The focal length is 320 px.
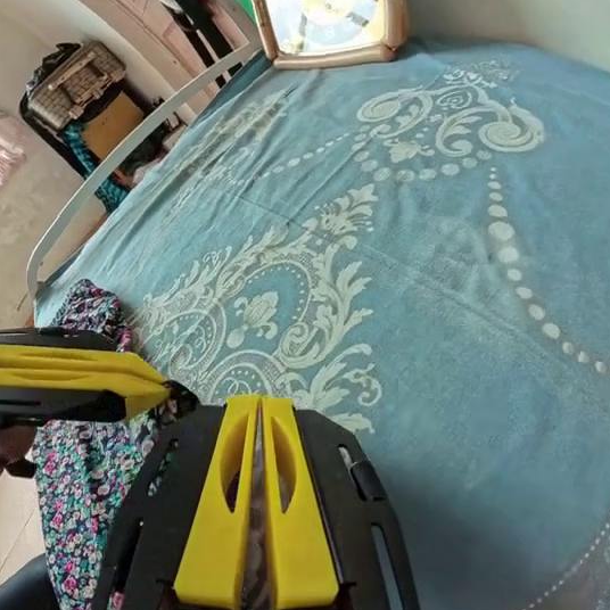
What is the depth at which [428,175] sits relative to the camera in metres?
0.324

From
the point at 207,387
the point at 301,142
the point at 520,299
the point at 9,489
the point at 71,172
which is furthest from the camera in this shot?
the point at 71,172

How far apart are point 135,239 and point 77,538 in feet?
1.707

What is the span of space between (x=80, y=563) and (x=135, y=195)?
781 millimetres

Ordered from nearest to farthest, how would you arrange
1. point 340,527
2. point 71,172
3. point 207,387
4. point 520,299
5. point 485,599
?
point 340,527 < point 485,599 < point 520,299 < point 207,387 < point 71,172

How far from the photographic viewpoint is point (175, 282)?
41.1cm

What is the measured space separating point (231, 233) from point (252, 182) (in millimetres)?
106

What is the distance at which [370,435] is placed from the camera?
201mm

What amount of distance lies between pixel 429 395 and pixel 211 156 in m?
0.610

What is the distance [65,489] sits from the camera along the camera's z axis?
0.268m

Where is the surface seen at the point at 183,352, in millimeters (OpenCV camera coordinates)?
(-130, 46, 327)

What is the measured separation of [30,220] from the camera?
2241mm

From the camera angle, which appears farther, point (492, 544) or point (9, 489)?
point (9, 489)

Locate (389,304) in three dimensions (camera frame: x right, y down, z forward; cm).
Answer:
(6.7, -0.3, 25.5)

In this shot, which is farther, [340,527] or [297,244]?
[297,244]

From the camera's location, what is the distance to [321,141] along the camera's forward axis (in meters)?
0.456

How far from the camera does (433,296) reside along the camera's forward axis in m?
0.244

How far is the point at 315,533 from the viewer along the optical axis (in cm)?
6.0

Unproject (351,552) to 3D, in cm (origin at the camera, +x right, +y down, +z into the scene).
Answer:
(1.2, 5.3, 5.6)

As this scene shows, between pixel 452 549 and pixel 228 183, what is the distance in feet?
1.754

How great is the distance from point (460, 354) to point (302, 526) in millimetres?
184

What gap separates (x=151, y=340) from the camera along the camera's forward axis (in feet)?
1.200

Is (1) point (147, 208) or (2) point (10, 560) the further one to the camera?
(2) point (10, 560)
